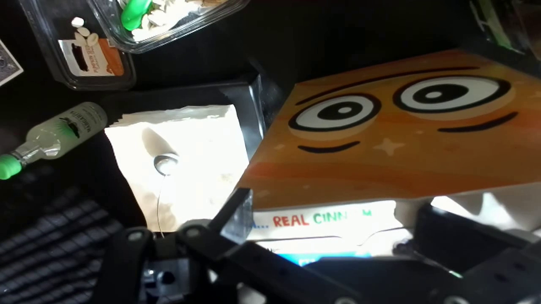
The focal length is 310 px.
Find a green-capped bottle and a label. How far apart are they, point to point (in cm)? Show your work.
Green-capped bottle: at (67, 129), depth: about 41.7 cm
Label: at (95, 59), depth: about 43.7 cm
Gap across the image: about 10.3 cm
Depth gap = 43.7 - 41.7 = 2.0 cm
Straight-line distance = sqrt(gap across the image^2 + depth gap^2) = sqrt(10.3^2 + 2.0^2) = 10.5 cm
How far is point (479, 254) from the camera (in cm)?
11.4
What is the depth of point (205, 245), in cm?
10.1
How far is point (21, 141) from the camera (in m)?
0.547
